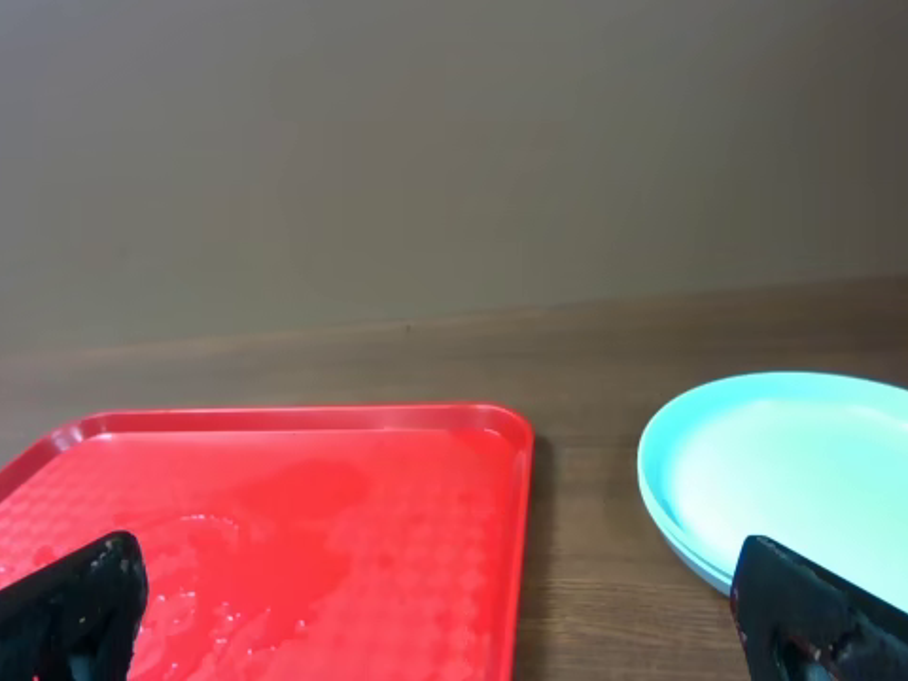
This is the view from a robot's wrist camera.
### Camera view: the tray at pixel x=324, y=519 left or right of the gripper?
Pretty sure it's left.

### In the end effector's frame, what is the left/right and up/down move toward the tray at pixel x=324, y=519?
You'd move 7.3 cm left and 19.2 cm down.

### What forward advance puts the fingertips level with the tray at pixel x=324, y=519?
Something like 23.1 cm.

